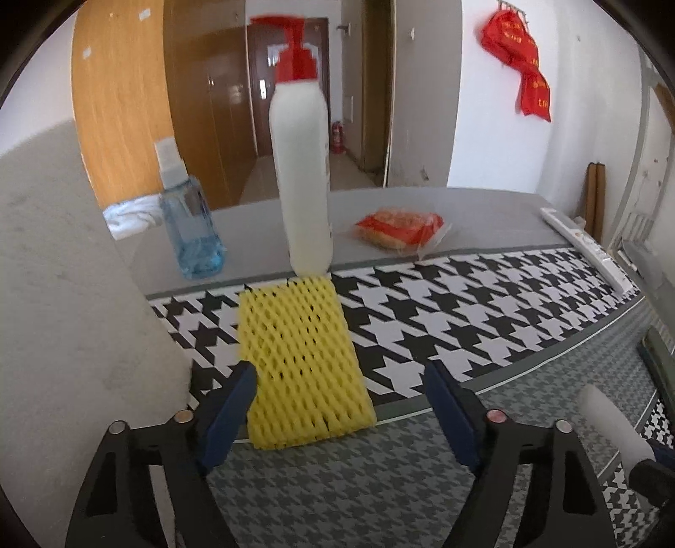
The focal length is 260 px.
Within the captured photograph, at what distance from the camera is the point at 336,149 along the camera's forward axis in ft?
10.117

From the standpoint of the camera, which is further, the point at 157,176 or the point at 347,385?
the point at 157,176

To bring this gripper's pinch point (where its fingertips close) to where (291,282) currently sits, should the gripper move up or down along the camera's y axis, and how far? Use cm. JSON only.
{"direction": "up", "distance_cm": 4.2}

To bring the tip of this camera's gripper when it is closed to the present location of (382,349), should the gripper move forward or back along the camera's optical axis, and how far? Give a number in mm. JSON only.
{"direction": "forward", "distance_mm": 31}

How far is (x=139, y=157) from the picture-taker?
0.828 metres

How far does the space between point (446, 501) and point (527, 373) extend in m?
0.103

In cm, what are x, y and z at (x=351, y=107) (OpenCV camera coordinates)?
(13.6, -213.2, 241.9)

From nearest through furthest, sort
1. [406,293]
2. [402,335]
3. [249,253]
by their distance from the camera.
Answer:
1. [402,335]
2. [406,293]
3. [249,253]

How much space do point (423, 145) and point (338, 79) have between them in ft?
7.886

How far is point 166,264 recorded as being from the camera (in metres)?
0.232

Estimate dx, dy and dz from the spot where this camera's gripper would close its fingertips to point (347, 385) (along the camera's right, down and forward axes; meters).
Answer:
(0.004, 0.014, 0.001)

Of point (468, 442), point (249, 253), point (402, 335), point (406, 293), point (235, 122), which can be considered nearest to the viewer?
point (468, 442)

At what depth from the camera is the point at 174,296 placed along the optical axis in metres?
0.198

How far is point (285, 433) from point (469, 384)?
111 mm

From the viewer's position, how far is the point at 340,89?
267.3 centimetres

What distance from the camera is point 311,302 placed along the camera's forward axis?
0.567 feet

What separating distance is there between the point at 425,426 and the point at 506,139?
146.0cm

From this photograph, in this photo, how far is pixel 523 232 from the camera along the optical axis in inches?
10.65

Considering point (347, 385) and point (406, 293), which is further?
point (406, 293)

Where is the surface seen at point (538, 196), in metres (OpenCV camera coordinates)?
(0.404, -0.198, 0.386)

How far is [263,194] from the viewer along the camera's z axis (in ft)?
7.091

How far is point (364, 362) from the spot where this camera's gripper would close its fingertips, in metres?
0.030

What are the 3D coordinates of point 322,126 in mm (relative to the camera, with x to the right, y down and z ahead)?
(-10, -103, 137)

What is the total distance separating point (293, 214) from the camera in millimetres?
169

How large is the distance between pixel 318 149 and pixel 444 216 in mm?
201

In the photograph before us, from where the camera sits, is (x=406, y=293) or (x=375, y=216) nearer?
(x=406, y=293)

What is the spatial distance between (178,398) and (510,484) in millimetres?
159
